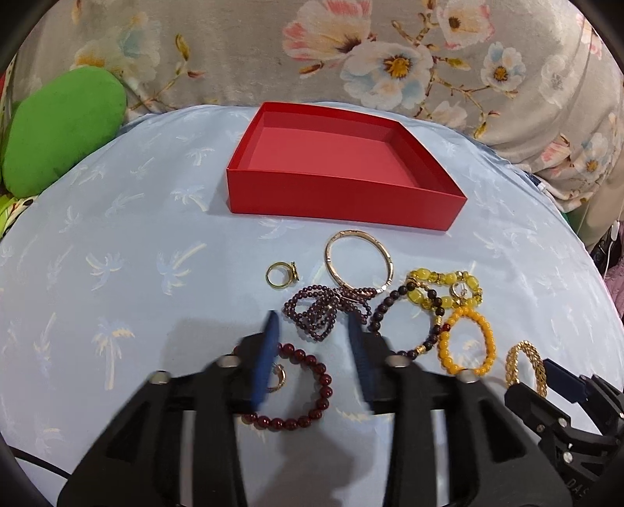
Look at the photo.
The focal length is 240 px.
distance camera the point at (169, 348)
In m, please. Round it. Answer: ~0.12 m.
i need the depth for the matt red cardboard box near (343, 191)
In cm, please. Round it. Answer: ~20 cm.
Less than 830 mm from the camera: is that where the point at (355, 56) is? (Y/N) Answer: Y.
